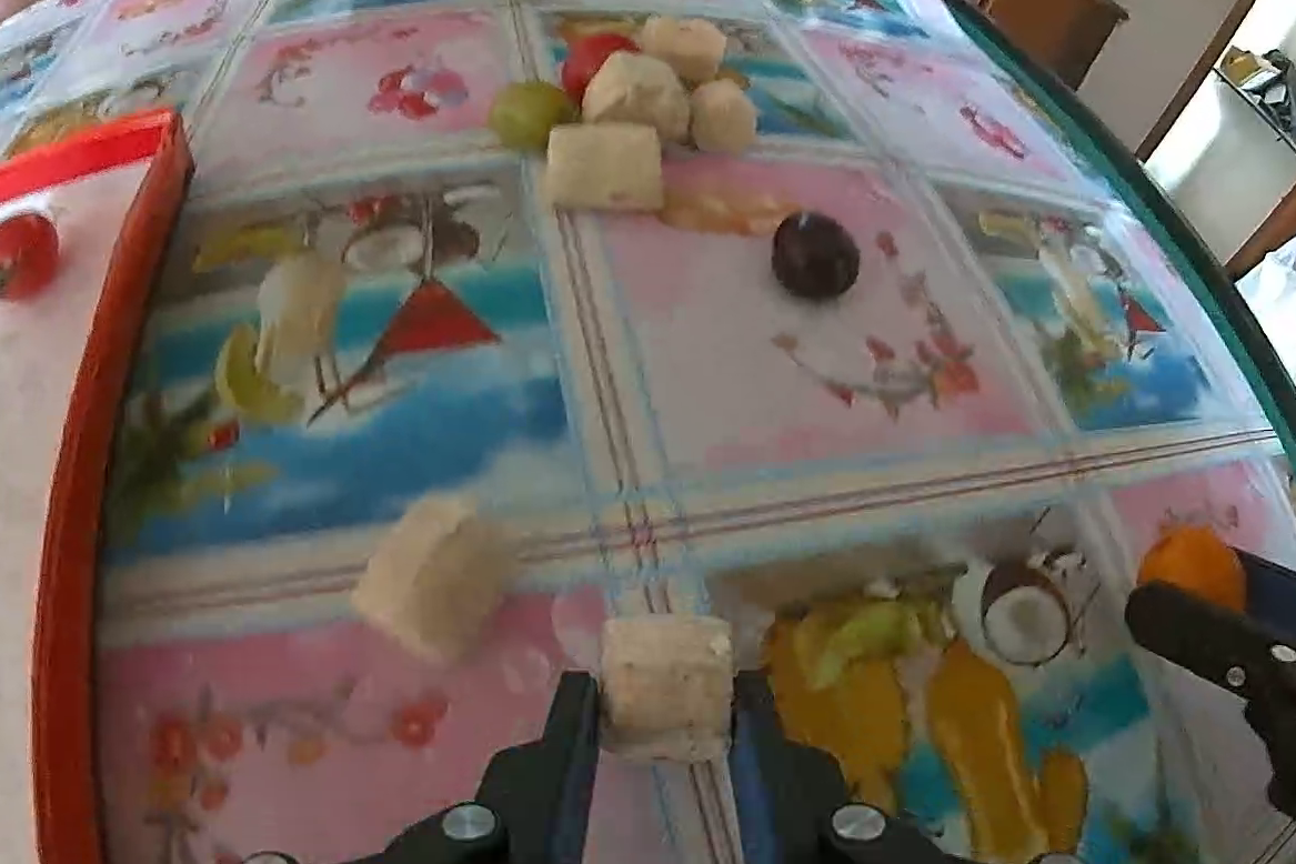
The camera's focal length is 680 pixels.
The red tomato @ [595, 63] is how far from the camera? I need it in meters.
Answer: 0.198 m, roughly.
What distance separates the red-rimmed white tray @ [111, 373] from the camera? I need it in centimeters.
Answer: The depth is 12.3 cm.
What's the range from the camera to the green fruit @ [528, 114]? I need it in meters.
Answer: Maybe 0.189 m.
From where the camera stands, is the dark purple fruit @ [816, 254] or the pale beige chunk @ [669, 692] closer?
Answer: The pale beige chunk is closer.
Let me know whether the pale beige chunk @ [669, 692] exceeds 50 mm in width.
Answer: No.
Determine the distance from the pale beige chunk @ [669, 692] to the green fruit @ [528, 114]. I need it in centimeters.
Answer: Around 18.1 cm, point to point.
